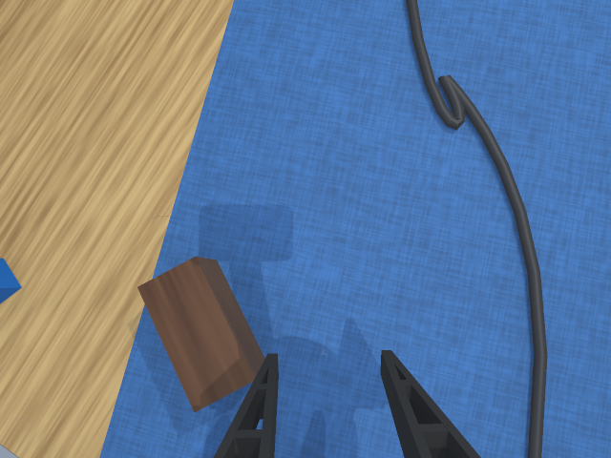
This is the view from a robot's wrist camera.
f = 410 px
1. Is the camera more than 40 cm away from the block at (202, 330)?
Nope.
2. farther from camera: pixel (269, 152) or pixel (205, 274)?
Pixel (269, 152).
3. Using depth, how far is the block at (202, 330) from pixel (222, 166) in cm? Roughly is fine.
~9 cm.
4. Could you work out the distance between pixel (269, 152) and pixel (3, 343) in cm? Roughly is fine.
~18 cm.
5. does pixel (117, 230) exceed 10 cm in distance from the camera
Yep.
